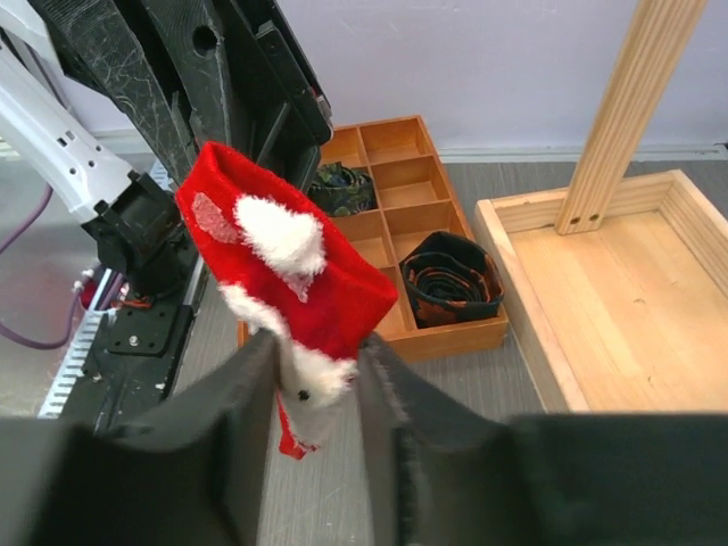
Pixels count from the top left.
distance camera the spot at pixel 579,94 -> 70 cm
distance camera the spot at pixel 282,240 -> 12 cm
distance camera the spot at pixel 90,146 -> 44 cm
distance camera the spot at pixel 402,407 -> 9 cm
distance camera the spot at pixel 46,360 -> 52 cm
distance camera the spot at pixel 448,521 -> 6 cm
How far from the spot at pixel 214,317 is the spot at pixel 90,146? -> 22 cm
